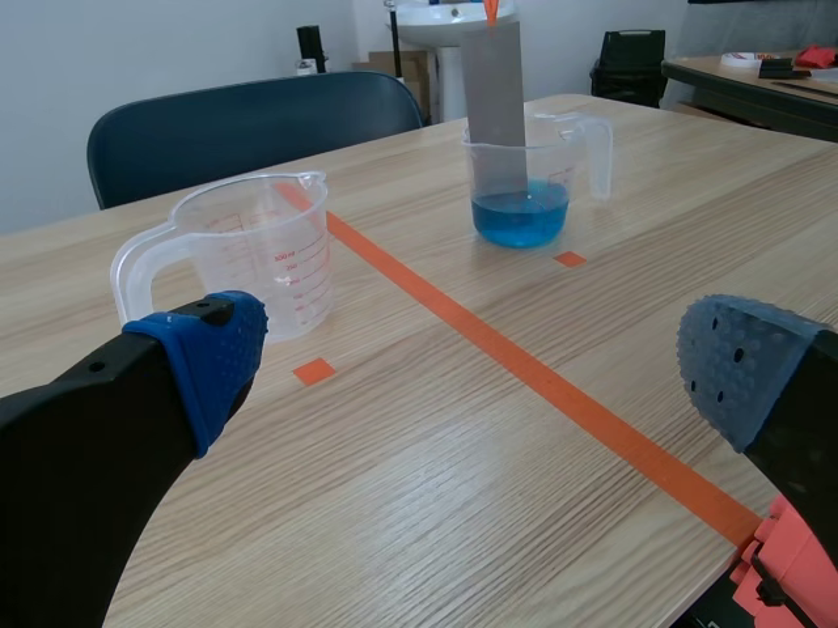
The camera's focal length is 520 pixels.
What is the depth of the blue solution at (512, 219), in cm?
40.8
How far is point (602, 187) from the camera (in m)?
0.466
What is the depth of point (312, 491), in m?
0.239
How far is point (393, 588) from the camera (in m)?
0.200
